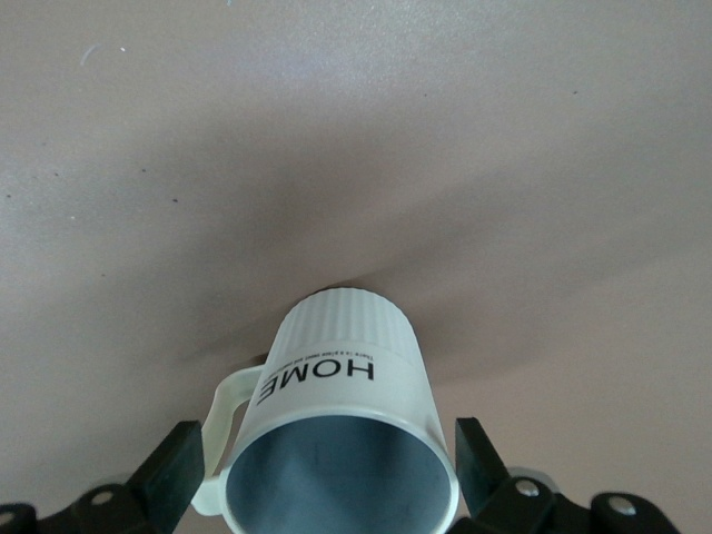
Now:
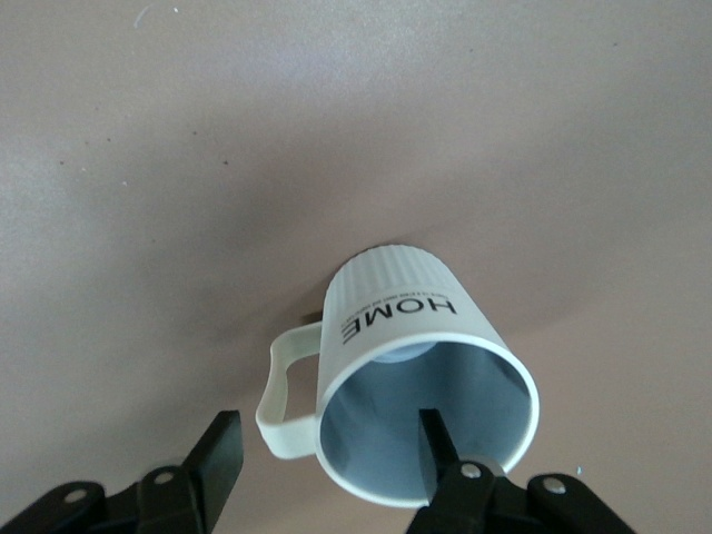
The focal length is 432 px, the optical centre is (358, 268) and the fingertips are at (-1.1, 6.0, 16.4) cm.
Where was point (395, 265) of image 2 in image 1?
[334, 315]
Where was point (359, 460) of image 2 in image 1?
[277, 519]
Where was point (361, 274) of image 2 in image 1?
[300, 321]
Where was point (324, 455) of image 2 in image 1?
[231, 516]
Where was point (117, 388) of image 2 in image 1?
[67, 420]
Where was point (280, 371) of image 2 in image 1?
[224, 412]
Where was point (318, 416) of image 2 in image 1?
[223, 479]
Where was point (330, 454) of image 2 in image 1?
[241, 514]
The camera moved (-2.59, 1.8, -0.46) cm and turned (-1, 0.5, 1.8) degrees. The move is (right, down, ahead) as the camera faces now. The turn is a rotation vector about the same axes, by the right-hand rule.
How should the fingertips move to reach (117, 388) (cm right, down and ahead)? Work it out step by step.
Same point in image 1: (67, 420)
Lens distortion: small
With the camera's turn undone = (67, 420) rotated by (1, -0.5, -1.8) degrees = (68, 422)
Parallax in x = 68 - 117 = -49 px
Pixels from centre = 68 - 358 = -290 px
Depth = (focal length * move right - pixels from centre * move ahead) / parallax = (432 * (-2.59) - (-290) * (-0.46)) / (-49) = (-1118.88 - 133.4) / (-49) = -1252.28 / (-49) = 25.6 cm
Right of the camera ≈ -14.5 cm
Down from the camera ≈ 7.2 cm
Offset = (right, down, depth) - fingertips = (-14.5, 7.2, 25.6) - (-1.1, 6.0, 16.4) = (-13.4, 1.2, 9.2) cm
Between the fingers? no
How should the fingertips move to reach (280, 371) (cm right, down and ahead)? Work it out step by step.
Same point in image 1: (224, 412)
Lens distortion: small
With the camera's turn undone = (224, 412) rotated by (1, -0.5, -1.8) degrees = (225, 408)
Parallax in x = 225 - 280 = -55 px
Pixels from centre = 225 - 358 = -133 px
Depth = (focal length * move right - pixels from centre * move ahead) / parallax = (432 * (-2.59) - (-133) * (-0.46)) / (-55) = (-1118.88 - 61.18) / (-55) = -1180.06 / (-55) = 21.5 cm
Right of the camera = (x - centre x) * depth / focal length = (280 - 358) * 21.5 / 432 = -3.9 cm
Down from the camera = (y - centre y) * depth / focal length = (371 - 268) * 21.5 / 432 = 5.1 cm
Offset = (right, down, depth) - fingertips = (-3.9, 5.1, 21.5) - (-1.1, 6.0, 16.4) = (-2.8, -0.9, 5.1) cm
Between the fingers? no
